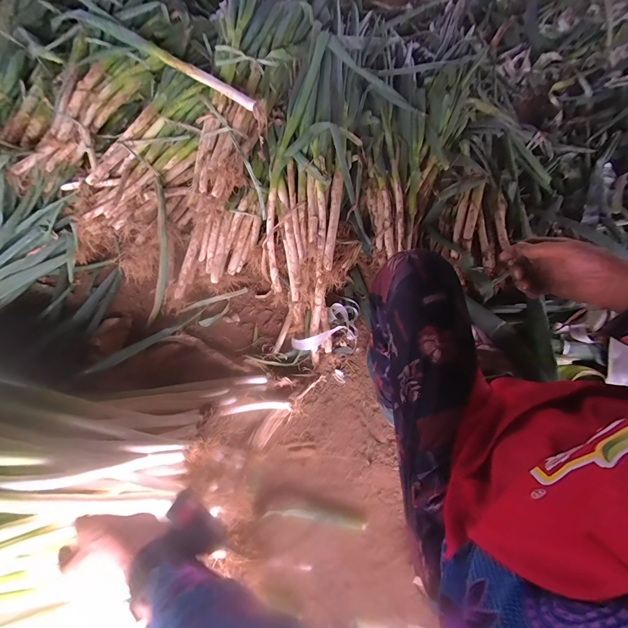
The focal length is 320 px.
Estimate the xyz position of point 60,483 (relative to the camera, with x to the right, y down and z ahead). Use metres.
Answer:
(-0.448, 0.299, 0.565)

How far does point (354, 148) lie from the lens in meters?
0.938

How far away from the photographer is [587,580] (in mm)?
172

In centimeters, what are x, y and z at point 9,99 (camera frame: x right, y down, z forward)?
(-96.4, -67.8, 101.3)

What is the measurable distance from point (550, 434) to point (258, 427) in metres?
0.607

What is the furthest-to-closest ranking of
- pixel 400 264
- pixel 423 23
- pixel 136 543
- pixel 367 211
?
pixel 423 23 > pixel 367 211 > pixel 400 264 > pixel 136 543

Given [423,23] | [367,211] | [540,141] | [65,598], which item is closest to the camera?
[65,598]

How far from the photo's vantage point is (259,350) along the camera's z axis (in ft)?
2.882

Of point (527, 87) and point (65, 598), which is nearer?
point (65, 598)

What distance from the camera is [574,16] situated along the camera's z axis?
3.924ft

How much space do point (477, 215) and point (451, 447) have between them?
2.670 ft

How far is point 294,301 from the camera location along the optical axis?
2.949ft

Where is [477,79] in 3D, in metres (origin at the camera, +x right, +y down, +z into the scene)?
(0.570, -0.817, 1.114)

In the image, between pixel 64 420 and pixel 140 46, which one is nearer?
pixel 64 420

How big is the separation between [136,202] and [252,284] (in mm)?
386

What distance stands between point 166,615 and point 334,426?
0.551m

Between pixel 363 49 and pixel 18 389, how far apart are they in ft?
4.315

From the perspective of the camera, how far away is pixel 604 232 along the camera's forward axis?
0.954 metres

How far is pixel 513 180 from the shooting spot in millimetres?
1066

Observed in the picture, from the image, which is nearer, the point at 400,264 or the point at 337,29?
the point at 400,264

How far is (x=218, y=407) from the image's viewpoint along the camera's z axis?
2.477 feet

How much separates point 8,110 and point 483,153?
5.023ft

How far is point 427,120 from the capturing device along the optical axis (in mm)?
1003
